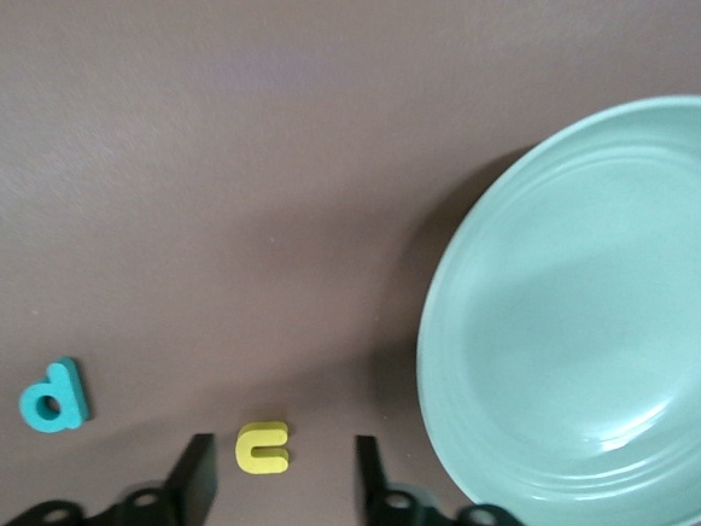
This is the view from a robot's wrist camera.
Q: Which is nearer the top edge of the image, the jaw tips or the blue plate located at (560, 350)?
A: the blue plate located at (560, 350)
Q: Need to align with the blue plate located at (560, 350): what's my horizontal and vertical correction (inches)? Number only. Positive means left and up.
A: -4.9, 1.0
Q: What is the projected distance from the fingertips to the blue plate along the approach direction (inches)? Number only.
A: 2.2
